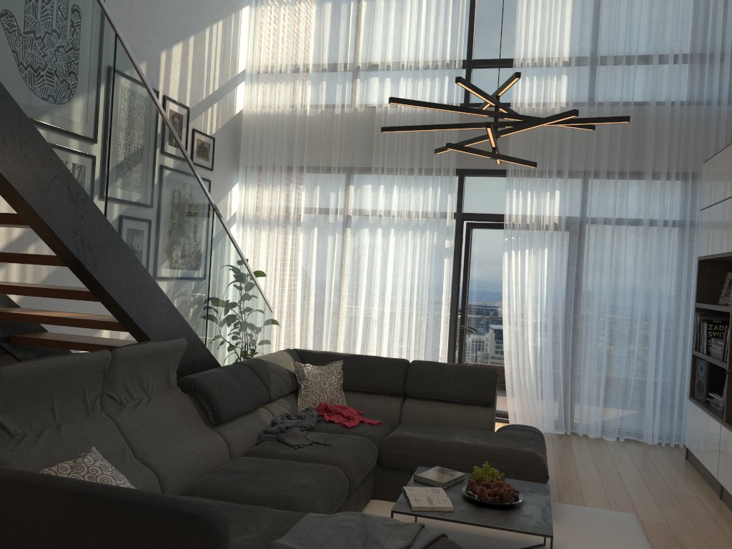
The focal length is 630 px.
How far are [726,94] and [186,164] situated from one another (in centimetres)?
468

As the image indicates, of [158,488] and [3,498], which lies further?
[158,488]

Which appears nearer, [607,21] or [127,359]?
[127,359]

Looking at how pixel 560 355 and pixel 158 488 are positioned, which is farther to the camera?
pixel 560 355

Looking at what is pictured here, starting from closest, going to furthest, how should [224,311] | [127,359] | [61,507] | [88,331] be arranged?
[61,507] → [127,359] → [224,311] → [88,331]

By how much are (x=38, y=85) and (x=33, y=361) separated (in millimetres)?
1125

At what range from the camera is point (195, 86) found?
5938 millimetres

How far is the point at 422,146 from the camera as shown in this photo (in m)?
6.36

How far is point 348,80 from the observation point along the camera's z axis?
6.46 metres

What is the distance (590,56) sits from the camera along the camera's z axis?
5.84 meters

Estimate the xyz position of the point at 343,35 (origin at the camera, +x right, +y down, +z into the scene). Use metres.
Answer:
(-0.23, -2.43, 6.45)

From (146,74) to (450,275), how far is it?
3243mm

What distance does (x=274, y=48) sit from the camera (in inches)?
264

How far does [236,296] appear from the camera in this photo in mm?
4448

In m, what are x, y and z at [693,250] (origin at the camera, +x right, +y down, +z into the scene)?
(2.90, -0.21, 5.60)

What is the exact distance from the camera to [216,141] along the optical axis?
20.9ft

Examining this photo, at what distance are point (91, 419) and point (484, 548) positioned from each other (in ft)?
6.68

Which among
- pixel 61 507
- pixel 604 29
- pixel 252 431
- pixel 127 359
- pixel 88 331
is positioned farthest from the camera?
pixel 604 29

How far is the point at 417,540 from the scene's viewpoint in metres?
2.32

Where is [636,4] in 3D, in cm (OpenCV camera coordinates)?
(247, -247, 579)

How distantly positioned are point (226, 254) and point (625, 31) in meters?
4.21

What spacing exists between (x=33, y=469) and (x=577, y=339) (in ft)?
15.9

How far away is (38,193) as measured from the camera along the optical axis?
2578 millimetres
